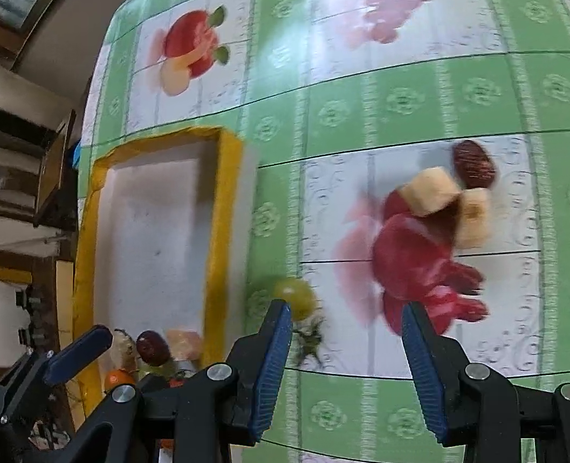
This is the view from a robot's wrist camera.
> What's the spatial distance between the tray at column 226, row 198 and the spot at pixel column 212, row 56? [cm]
Around 16.2 cm.
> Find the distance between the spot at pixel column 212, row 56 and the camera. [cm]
Around 27.0 cm.
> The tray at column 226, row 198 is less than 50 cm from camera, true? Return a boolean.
True
